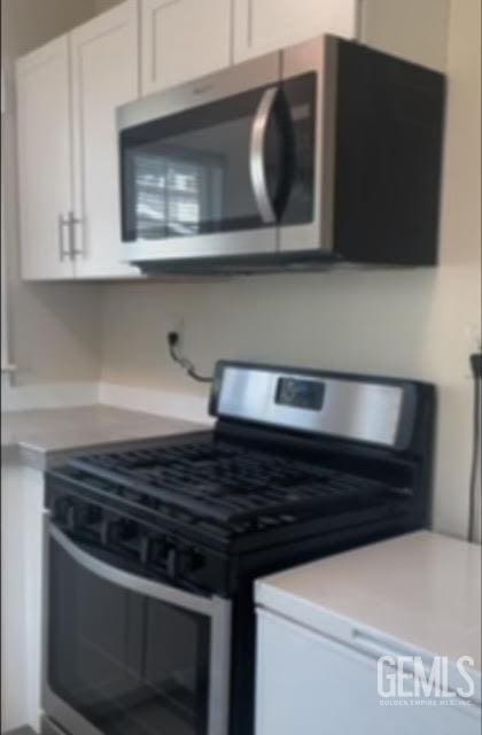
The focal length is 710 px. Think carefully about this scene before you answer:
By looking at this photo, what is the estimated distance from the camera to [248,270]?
1869mm

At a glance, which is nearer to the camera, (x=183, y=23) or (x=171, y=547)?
(x=171, y=547)

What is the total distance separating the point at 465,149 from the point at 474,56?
191 mm

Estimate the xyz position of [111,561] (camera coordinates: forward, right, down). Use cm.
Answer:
(154, -28, 42)

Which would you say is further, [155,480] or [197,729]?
[155,480]

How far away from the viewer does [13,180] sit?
251 centimetres

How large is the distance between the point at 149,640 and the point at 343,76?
1.19m

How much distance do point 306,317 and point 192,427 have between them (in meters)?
0.58

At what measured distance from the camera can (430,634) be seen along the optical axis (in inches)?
40.7

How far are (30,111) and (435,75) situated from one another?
4.77 feet

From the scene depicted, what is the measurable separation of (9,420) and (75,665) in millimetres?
935

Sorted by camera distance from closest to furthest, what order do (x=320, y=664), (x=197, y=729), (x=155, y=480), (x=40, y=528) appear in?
1. (x=320, y=664)
2. (x=197, y=729)
3. (x=155, y=480)
4. (x=40, y=528)

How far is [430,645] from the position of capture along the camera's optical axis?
100 cm

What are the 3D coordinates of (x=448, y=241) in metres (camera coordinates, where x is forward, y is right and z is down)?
(1.57, 0.46, -0.28)

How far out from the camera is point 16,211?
2.53 metres

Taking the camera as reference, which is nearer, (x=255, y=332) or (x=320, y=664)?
(x=320, y=664)

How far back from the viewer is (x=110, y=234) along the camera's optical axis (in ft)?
6.91

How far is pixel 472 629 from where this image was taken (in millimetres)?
1062

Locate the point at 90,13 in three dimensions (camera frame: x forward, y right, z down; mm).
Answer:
(2598, -551, -1294)

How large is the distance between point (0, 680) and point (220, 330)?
4.06 ft

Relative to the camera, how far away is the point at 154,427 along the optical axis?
2.27m

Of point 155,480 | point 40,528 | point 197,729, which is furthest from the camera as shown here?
point 40,528

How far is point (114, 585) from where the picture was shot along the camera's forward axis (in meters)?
1.55
